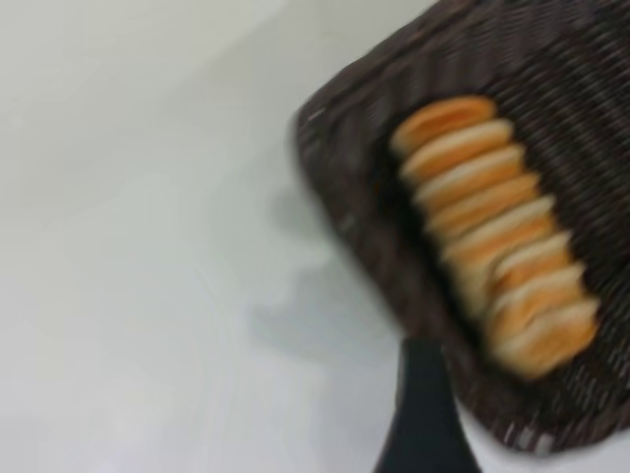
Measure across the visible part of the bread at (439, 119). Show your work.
Actual span ≈ 1.7 cm
Endpoints: (432, 103), (445, 132)
Span in pixels = √((445 - 432)² + (132 - 103)²) = 32 px
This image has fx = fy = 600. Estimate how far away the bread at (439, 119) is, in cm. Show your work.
Distance = focal length × actual span / span in pixels = 600 × 1.7 / 32 = 31.9 cm
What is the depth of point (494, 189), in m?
0.305
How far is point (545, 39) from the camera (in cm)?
34.7
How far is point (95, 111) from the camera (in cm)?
37.6
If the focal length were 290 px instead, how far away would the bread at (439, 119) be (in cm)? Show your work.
Distance = focal length × actual span / span in pixels = 290 × 1.7 / 32 = 15.4 cm
